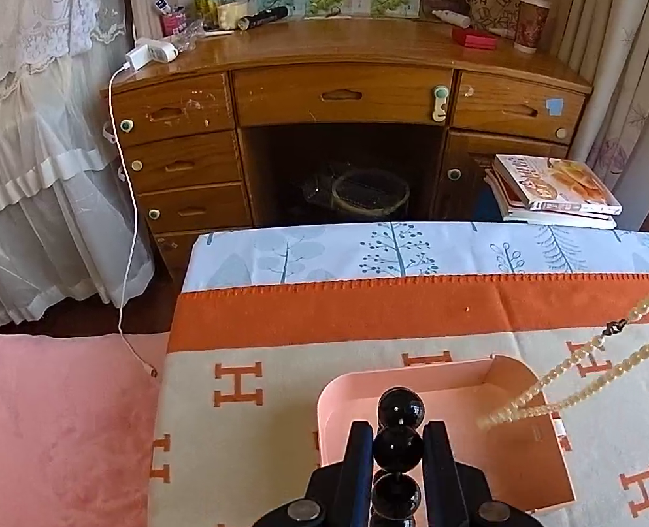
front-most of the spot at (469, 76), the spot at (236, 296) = the spot at (236, 296)
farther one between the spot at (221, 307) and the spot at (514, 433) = the spot at (221, 307)
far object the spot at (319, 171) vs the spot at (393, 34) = the spot at (319, 171)
